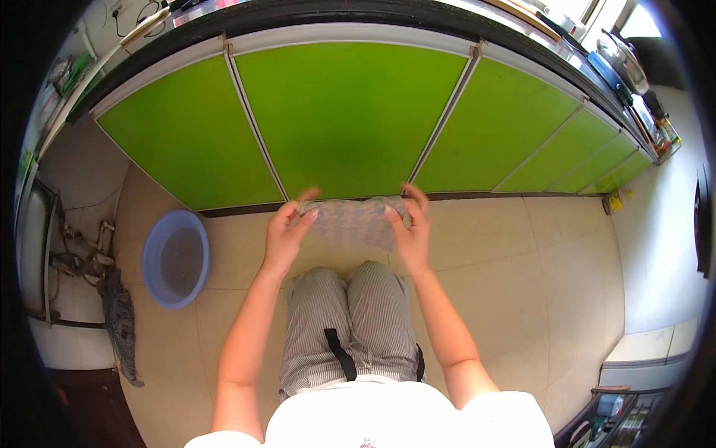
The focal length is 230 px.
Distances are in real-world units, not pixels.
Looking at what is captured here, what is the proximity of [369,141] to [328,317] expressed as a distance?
1.816 ft

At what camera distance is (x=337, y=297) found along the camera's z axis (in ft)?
2.074

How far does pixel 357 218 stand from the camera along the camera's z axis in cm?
38.9

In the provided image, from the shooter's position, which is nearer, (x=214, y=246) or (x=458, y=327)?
(x=458, y=327)

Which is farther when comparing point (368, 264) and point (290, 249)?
point (368, 264)

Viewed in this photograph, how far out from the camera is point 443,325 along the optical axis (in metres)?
0.354

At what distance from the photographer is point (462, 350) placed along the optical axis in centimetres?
33.6

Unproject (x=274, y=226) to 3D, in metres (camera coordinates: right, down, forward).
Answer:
(-0.139, 0.007, 0.336)

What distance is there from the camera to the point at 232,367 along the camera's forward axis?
253 mm

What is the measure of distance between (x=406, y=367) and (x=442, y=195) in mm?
548

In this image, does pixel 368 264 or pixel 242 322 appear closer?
pixel 242 322

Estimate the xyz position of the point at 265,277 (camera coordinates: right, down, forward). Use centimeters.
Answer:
(-15.0, 8.5, 31.7)

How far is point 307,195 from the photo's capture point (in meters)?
0.383

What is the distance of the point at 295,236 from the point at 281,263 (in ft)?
0.152

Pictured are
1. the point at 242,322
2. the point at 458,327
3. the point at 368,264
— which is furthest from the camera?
the point at 368,264

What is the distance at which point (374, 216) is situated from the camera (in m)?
0.380

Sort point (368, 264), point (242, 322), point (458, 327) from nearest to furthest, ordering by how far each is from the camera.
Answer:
point (242, 322) < point (458, 327) < point (368, 264)

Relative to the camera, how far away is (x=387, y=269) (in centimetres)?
70.5

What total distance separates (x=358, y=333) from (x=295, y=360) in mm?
186

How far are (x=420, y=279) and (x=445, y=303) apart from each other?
2.54 inches

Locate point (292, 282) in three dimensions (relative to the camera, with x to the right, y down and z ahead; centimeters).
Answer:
(-23.2, 19.8, 70.0)

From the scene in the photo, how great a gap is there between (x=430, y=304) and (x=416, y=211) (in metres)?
0.162

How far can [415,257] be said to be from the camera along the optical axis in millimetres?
365
